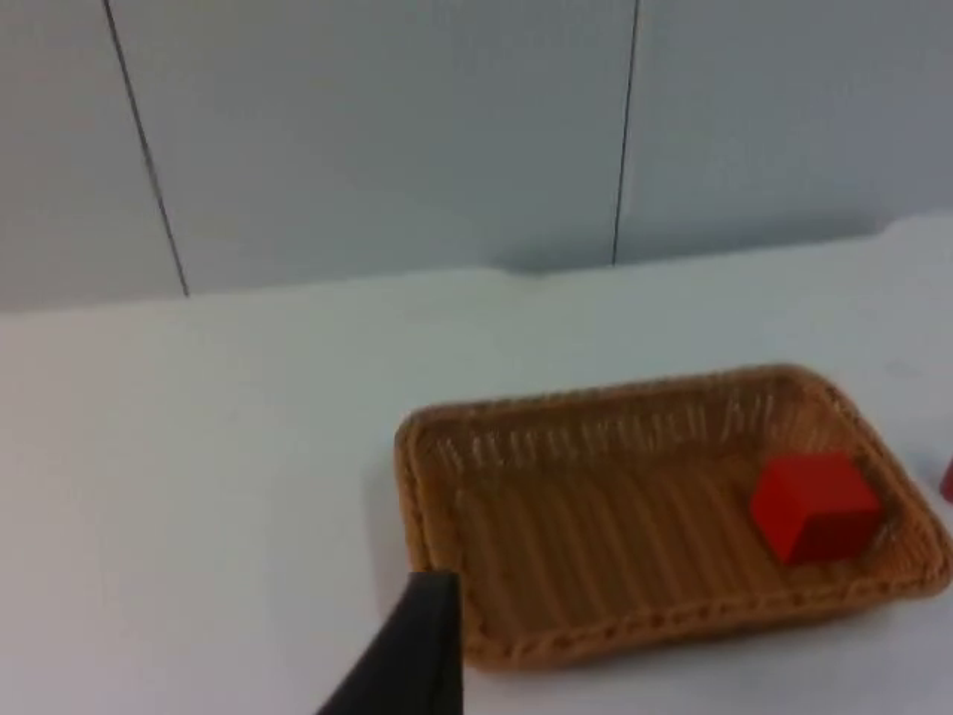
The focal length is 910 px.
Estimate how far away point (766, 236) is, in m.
0.914
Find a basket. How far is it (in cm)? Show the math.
Pixel: (434, 493)
Edge pixels: (409, 547), (914, 485)
Apparent size = √((914 − 409)² + (547 − 485)²) = 509 px
True size ≈ 30.3 cm
Depth = focal length × true size / apparent size = 910 × 30.3 / 509 = 54.2 cm
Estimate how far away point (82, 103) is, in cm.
72.7
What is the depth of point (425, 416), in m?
0.607
